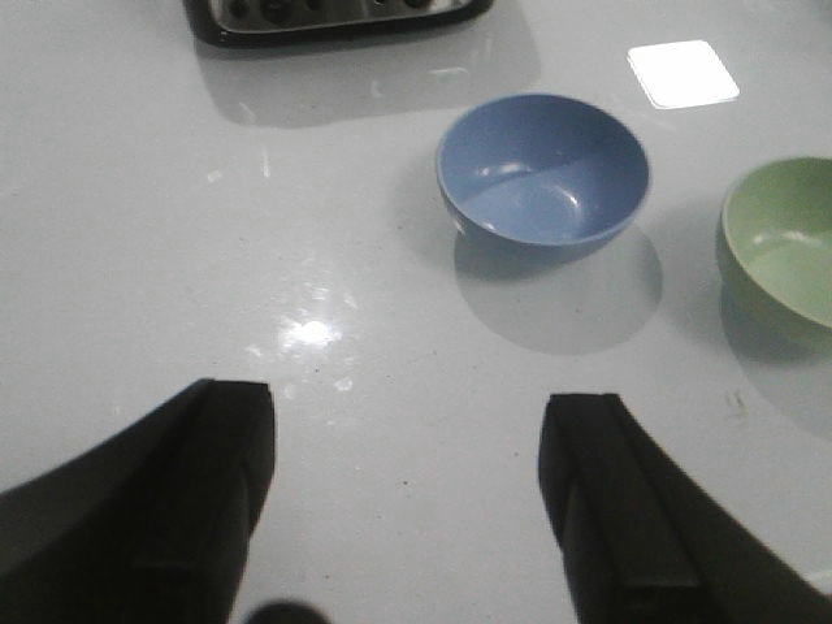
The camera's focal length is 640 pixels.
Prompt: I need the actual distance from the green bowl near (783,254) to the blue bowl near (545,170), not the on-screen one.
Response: Roughly 16.5 centimeters.

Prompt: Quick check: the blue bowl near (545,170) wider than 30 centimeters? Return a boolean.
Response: False

